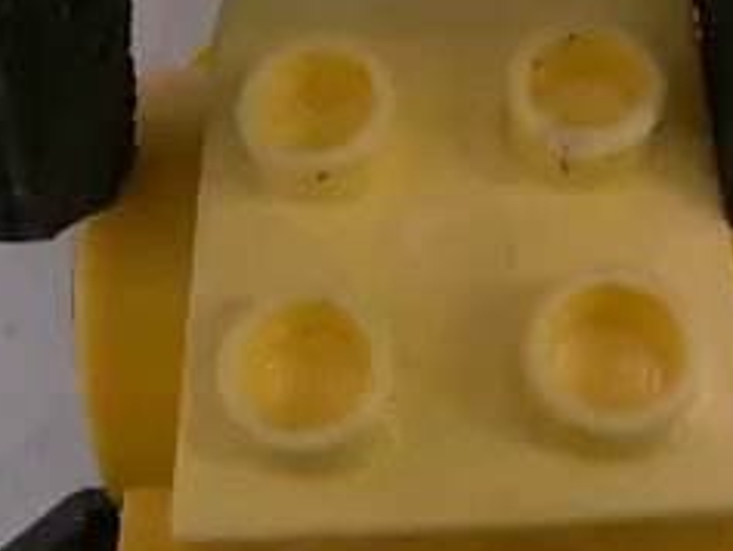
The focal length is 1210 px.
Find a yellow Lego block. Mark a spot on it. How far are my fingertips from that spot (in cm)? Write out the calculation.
Where the fingertips would meet: pixel (502, 546), depth ≈ 9.5 cm
Yellow Lego block: pixel (465, 314), depth ≈ 7.2 cm
Forward = object depth − fingertip depth = 7.2 − 9.5 = -2.3 cm
Right of the fingertips ≈ -0.2 cm
Down from the fingertips ≈ -2.2 cm
Distance = √(forward² + right² + down²) = √((-2.3)² + (-0.2)² + (-2.2)²) = 3.2 cm
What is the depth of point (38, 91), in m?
0.074
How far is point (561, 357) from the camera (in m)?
0.071
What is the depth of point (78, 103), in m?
0.079
